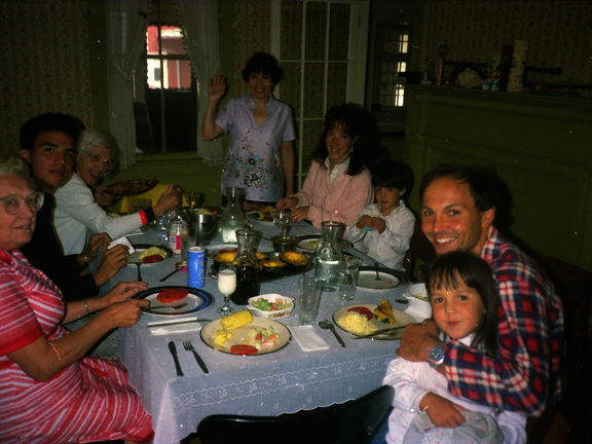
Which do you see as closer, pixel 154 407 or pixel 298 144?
pixel 154 407

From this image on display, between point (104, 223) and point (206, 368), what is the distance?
4.62ft

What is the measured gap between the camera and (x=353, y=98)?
5.40 meters

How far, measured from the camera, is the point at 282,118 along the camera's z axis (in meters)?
4.01

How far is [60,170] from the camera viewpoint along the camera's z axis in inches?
97.2

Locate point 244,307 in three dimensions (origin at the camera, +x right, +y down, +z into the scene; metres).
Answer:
(-0.19, 0.31, 1.90)

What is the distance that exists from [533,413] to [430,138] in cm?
357

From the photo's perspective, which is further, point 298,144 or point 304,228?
point 298,144

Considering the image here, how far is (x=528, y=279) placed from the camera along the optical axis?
1401 mm

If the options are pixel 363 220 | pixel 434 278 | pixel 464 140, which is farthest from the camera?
pixel 464 140

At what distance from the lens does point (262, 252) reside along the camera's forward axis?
8.30ft

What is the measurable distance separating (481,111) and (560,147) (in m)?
0.74

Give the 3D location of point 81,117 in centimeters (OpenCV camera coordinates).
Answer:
(-188, -92, 459)

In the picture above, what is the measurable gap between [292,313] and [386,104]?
565 inches

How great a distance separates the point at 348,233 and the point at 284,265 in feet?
2.40

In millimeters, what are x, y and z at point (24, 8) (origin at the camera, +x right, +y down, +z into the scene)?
(-2216, -1739, 4250)

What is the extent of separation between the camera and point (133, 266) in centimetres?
230

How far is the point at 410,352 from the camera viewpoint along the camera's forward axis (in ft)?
5.06

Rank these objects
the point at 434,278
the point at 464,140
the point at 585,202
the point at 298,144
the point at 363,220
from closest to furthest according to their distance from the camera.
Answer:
the point at 434,278, the point at 363,220, the point at 585,202, the point at 464,140, the point at 298,144

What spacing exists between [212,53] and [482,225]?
381 cm

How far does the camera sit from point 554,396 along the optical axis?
1.59 m

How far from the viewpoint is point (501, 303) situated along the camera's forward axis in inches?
55.2

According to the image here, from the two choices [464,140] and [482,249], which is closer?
[482,249]
